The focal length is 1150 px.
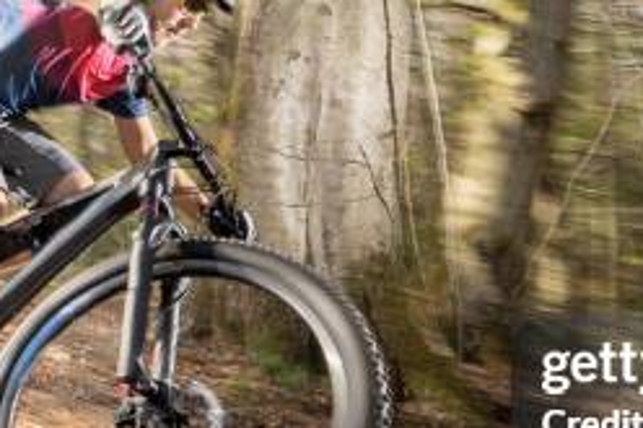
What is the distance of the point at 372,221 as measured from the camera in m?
4.44

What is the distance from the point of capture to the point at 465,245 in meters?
4.59

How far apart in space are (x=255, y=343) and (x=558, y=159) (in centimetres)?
213

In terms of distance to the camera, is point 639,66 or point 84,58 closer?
point 84,58

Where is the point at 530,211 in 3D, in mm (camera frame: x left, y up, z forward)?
(-844, 10, 4614)

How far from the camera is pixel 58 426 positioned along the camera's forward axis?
10.1 feet

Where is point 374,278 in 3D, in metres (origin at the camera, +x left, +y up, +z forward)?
(-0.21, -0.25, 4.50)

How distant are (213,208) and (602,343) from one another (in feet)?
9.21

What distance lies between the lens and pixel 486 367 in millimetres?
4668

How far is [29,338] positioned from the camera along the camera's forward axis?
2803 millimetres

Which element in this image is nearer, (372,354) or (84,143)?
(372,354)

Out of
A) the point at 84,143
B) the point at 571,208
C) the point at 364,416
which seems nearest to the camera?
the point at 364,416

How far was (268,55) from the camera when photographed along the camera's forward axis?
4331mm

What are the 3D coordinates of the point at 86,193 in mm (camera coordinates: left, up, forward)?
(607, 54, 3012)

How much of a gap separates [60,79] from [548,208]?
237cm

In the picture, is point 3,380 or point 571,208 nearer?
point 3,380

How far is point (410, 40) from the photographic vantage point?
457 centimetres

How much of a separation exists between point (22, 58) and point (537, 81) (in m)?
1.99

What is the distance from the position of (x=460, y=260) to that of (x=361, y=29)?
100 centimetres

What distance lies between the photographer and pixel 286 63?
14.2ft

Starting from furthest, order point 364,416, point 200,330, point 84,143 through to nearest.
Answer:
1. point 84,143
2. point 200,330
3. point 364,416

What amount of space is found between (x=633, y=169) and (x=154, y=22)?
9.23 ft

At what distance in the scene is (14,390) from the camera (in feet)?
9.18
